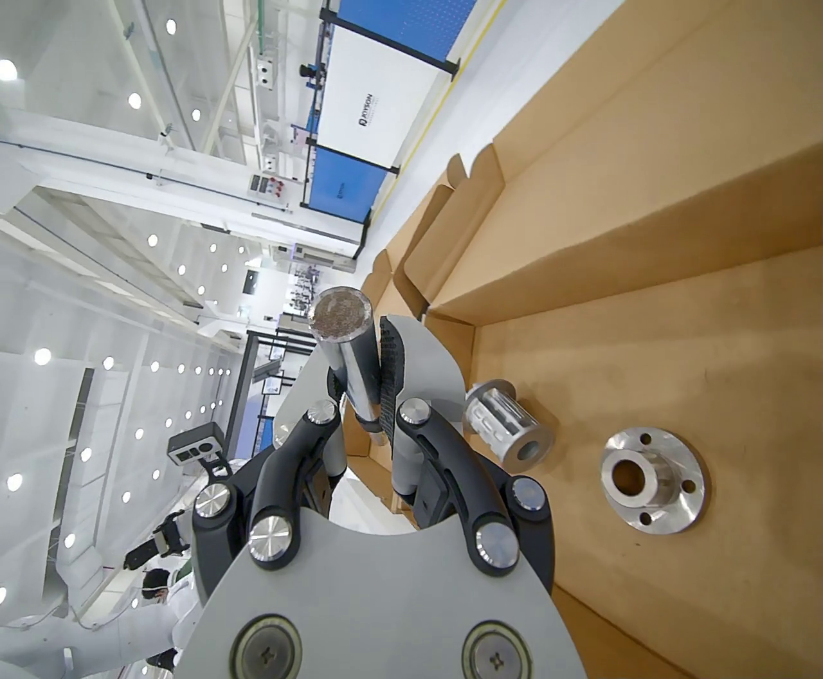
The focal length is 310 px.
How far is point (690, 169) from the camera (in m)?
0.128
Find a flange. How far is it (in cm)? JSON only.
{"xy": [649, 479], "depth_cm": 15.0}
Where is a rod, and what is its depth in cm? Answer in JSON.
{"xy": [350, 375], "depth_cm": 10.1}
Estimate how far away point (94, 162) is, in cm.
275.9
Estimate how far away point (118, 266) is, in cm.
406.8
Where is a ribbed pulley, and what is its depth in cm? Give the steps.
Pixel: (508, 422)
Edge pixels: (470, 389), (541, 460)
Apparent size = sqrt((541 - 470)**2 + (460 - 389)**2) = 100 px
Actual size ~ 7.5 cm
Depth = focal length * actual size / apparent size = 310 * 7.5 / 100 = 23.2 cm
